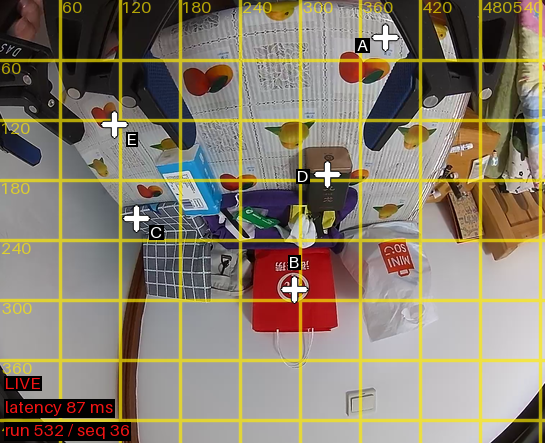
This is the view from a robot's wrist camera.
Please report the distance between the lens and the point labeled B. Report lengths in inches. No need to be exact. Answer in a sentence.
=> The camera depth at the point labeled B is 23 inches.
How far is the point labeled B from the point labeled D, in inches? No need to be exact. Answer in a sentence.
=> The vector from the point labeled B to the point labeled D has a length of 14 inches.
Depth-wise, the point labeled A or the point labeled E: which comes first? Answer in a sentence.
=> Between the point labeled E and the point labeled A, the nearer to the camera turns out to be the point labeled A.
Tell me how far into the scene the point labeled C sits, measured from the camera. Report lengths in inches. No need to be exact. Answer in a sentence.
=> Relative to the camera, the point labeled C sits at a depth of 23 inches.
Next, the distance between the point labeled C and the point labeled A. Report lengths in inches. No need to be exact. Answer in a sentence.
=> Going straight from the point labeled C to the point labeled A covers 29 inches.
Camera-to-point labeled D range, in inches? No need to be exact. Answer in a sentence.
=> From the viewpoint of this photo, the point labeled D is 15 inches away.
